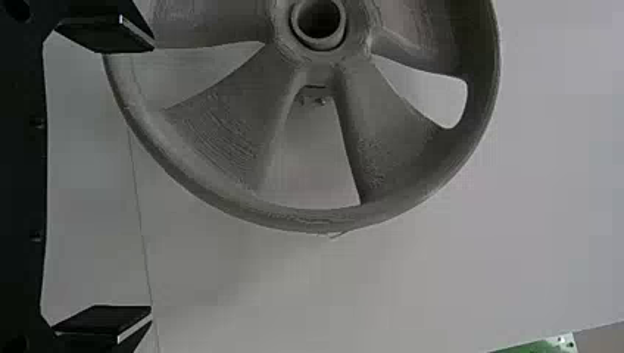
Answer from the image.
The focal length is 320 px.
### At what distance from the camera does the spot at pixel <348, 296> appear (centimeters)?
30.5

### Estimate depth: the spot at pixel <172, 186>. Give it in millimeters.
318

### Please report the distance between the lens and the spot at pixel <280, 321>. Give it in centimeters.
30.1

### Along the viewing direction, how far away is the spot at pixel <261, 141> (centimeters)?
22.3

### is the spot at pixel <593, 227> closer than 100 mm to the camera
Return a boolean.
false

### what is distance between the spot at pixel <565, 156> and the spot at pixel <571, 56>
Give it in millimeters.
111

